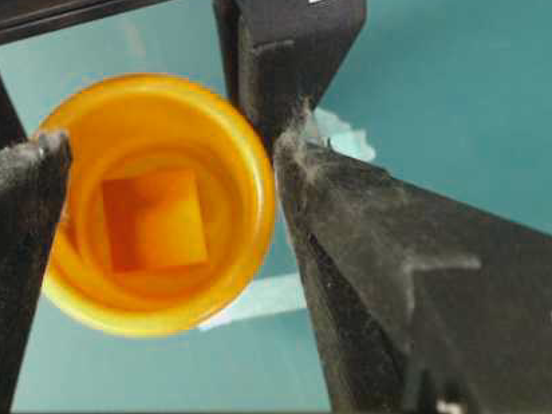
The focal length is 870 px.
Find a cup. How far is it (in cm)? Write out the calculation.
Position in the image: (251, 196)
Endpoints: (156, 74), (160, 335)
Span in pixels = sqrt((160 - 156)^2 + (335 - 74)^2) = 261 px
Actual span: about 5.3 cm
Distance = focal length * actual span / span in pixels = 870 * 5.3 / 261 = 17.7 cm
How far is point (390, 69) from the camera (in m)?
0.314
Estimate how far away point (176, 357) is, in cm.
29.8
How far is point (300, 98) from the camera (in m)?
0.192
